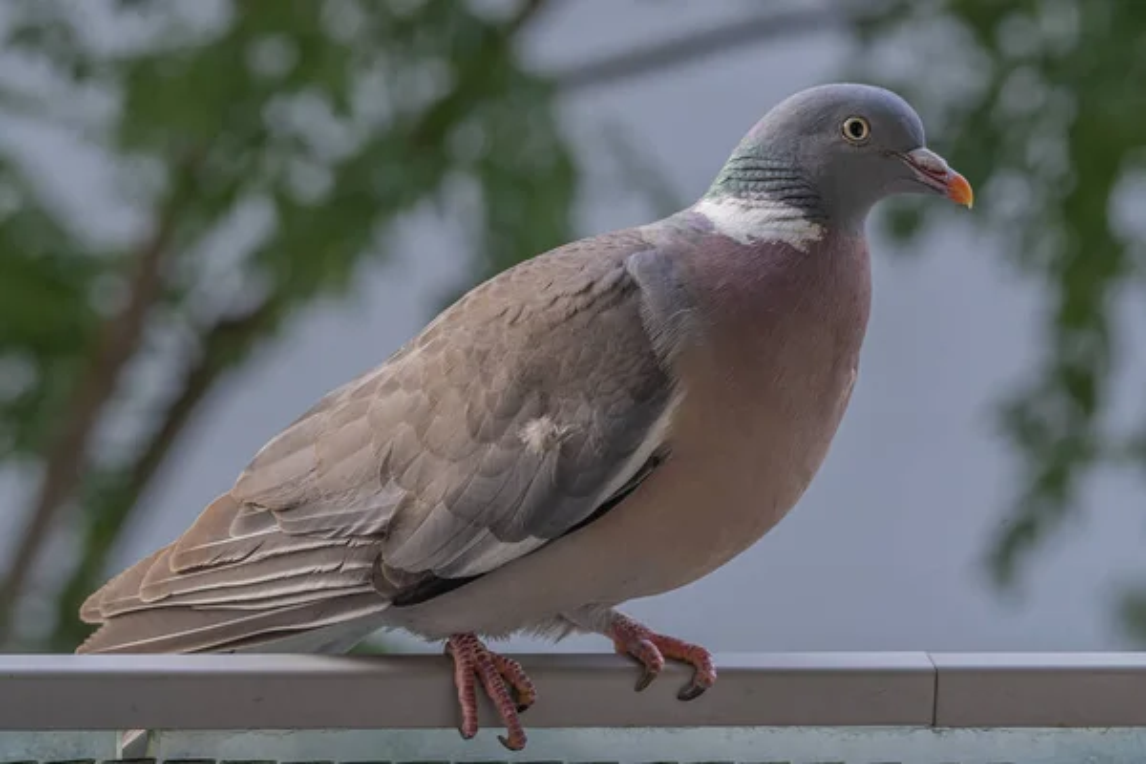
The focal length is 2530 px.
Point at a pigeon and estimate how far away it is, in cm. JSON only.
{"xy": [560, 428], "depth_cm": 86.3}
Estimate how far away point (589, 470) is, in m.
0.854
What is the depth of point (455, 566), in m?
0.867
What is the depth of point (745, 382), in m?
0.853
